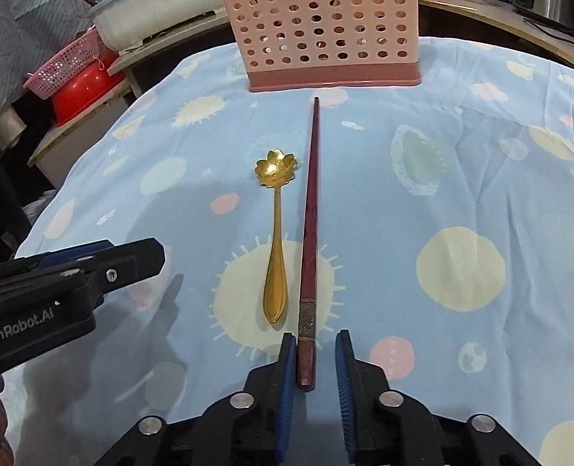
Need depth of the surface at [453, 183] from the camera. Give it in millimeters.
161 mm
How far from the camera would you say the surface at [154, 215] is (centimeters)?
20.8 cm
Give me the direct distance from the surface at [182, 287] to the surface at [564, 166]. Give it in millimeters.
269 mm
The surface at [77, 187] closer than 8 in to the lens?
no
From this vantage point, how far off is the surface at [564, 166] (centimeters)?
14.5 cm
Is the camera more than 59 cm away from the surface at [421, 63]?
no
